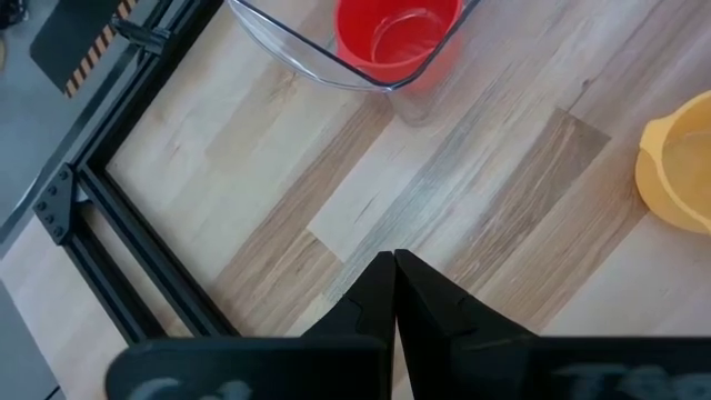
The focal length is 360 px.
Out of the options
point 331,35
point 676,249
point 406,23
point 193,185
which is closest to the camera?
point 676,249

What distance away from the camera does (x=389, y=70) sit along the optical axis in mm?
232

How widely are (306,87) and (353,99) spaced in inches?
1.89

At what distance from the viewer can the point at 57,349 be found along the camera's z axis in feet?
1.184

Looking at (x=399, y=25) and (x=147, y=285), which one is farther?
(x=147, y=285)

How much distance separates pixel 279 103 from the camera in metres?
0.322

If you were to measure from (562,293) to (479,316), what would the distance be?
202 millimetres

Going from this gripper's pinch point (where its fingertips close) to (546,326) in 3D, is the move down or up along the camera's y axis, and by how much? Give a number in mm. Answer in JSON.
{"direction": "down", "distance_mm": 60}

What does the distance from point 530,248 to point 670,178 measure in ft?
0.304

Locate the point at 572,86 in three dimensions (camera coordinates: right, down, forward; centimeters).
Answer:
(14.8, -8.2, 24.8)

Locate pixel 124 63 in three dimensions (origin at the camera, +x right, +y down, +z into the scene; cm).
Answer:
(-24.0, -14.3, 36.5)

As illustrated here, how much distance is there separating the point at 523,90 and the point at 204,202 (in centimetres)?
28.3

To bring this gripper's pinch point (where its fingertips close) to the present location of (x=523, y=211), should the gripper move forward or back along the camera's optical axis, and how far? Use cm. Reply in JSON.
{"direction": "forward", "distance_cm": 13.6}

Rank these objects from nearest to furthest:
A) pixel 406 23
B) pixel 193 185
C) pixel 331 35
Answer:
pixel 406 23 → pixel 331 35 → pixel 193 185

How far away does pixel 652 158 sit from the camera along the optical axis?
0.614ft

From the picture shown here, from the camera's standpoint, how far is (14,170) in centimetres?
187.5

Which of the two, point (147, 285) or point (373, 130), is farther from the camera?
point (147, 285)

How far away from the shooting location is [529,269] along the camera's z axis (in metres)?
0.239

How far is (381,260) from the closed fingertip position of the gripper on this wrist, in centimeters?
1.3

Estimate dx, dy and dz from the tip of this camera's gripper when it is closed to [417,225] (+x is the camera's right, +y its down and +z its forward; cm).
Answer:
(3.3, -0.3, 15.8)

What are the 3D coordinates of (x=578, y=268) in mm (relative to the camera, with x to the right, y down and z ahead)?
(141, 42, 230)

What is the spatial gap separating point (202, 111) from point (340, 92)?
0.143 metres

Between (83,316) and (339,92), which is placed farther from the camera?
(83,316)

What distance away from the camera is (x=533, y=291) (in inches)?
9.30

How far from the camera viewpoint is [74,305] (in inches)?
14.23

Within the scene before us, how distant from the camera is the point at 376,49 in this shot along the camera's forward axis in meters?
0.293

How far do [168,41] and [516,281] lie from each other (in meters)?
0.375
